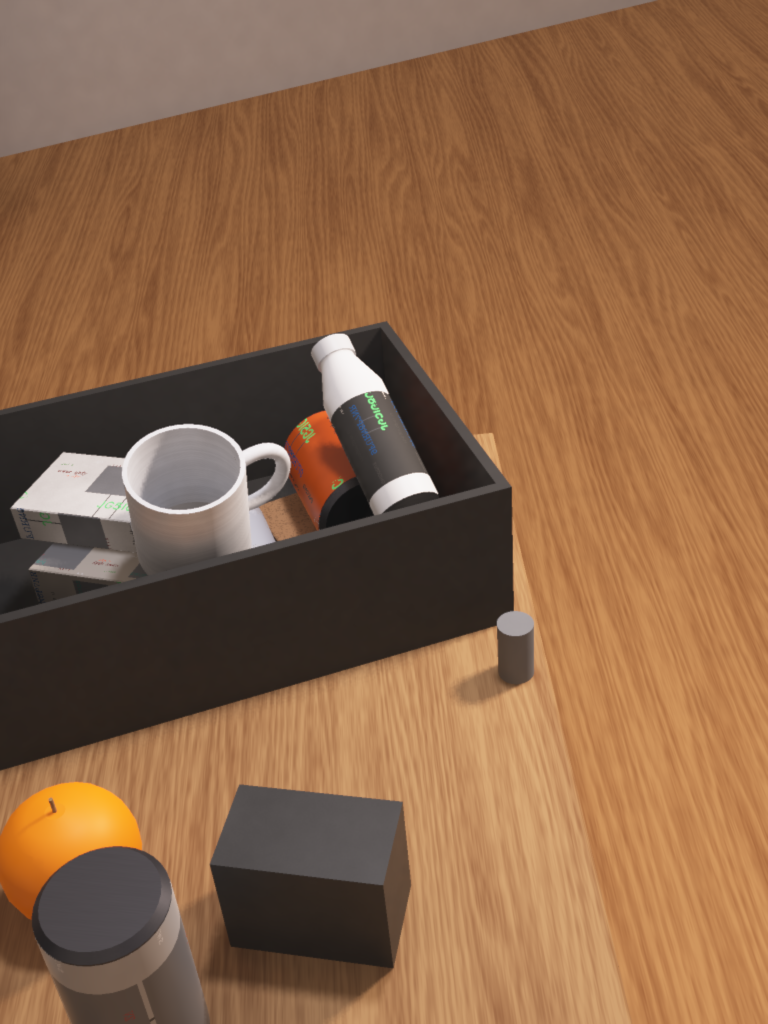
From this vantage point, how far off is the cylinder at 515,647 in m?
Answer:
0.820m.
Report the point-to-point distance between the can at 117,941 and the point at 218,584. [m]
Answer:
0.272m.
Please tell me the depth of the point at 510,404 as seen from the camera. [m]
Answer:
2.278m.
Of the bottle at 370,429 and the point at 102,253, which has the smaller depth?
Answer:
The bottle at 370,429.
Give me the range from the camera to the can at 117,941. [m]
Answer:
0.559m.
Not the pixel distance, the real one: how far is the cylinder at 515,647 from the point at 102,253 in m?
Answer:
2.388m.
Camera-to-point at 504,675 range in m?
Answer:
0.840m.
